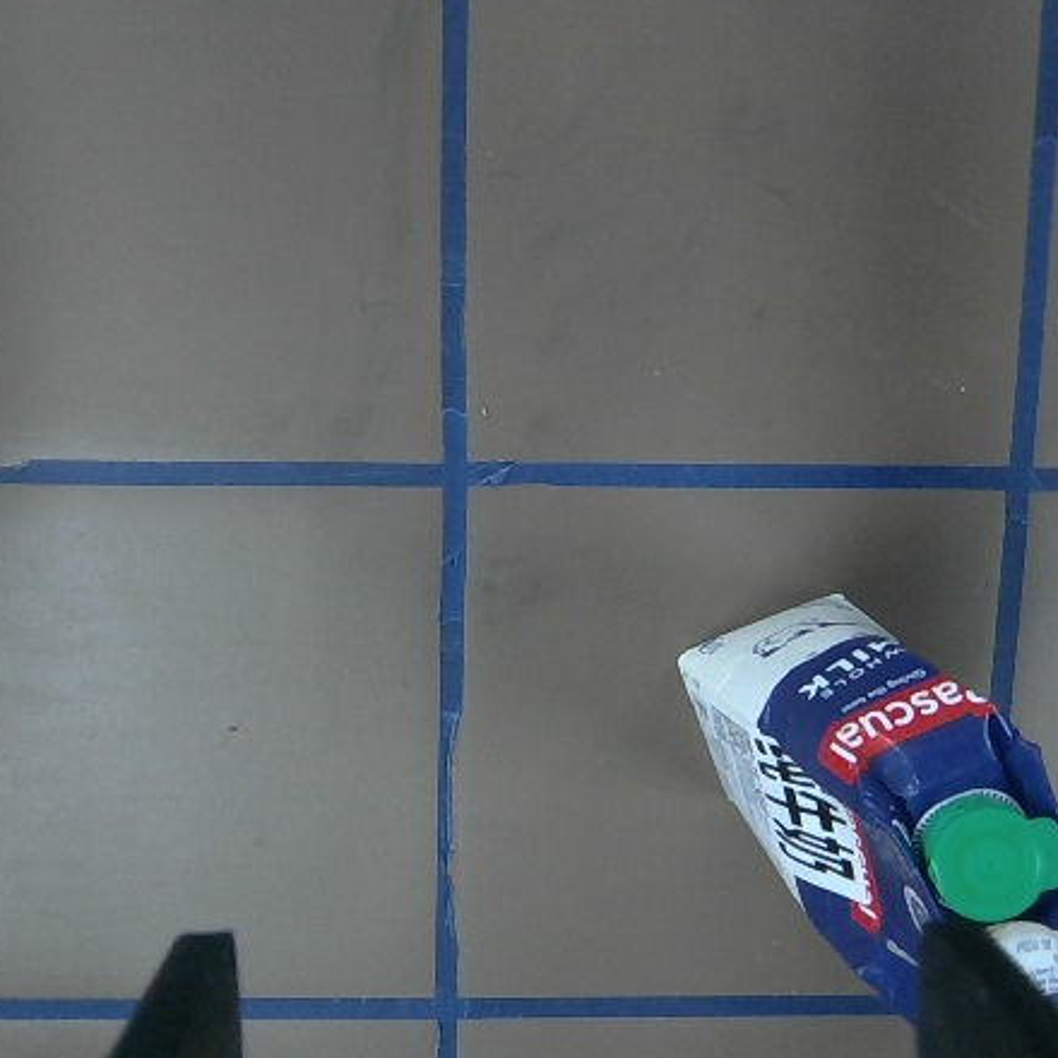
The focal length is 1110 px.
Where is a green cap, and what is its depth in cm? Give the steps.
Location: (994, 859)
Edge pixels: (933, 882), (1054, 822)
Size in pixels = √((1054 - 933)² + (882 - 822)²) = 135 px
Real size ≈ 3.5 cm
Depth = focal length · real size / size in pixels = 1110 · 3.5 / 135 = 28.8 cm
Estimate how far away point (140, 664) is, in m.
0.471
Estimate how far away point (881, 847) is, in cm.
30.8
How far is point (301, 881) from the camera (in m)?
0.488
